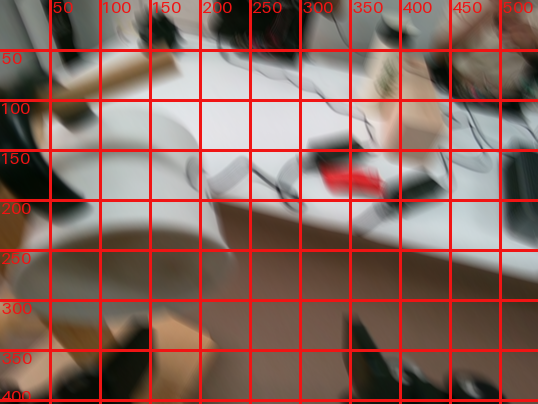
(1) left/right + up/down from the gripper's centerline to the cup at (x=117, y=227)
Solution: 4.8 centimetres left and 5.8 centimetres up
